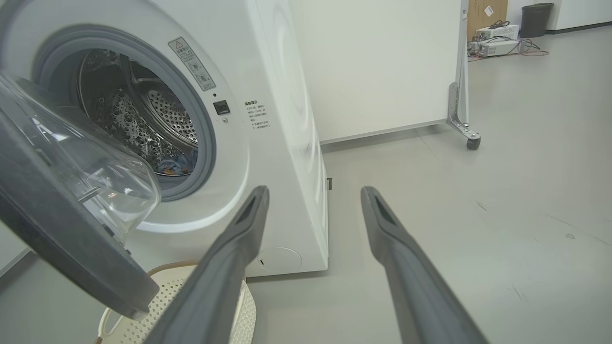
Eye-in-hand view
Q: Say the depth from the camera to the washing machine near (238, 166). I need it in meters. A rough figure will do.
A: 0.43
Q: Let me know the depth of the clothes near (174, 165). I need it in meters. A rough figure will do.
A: 0.54
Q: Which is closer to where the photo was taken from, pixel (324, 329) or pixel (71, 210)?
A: pixel (71, 210)
